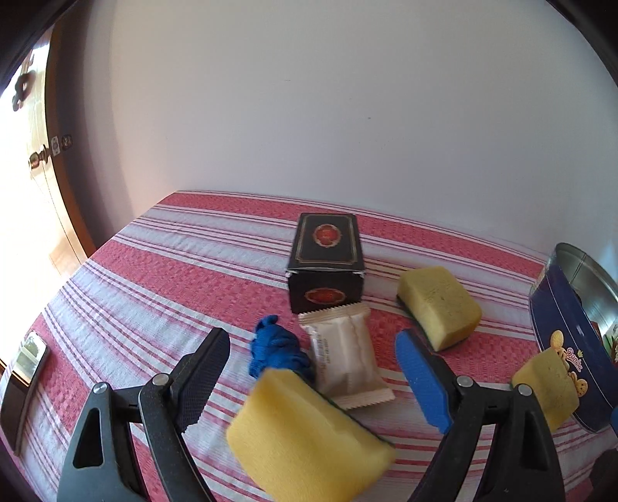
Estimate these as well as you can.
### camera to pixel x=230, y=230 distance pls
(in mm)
290 millimetres

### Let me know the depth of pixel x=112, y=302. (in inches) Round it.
7 inches

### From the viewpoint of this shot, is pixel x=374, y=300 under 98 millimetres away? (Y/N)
N

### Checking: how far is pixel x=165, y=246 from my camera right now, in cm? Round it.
26 centimetres

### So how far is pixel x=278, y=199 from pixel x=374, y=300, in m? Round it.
0.24 metres

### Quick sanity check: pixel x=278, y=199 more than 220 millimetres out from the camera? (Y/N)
Y

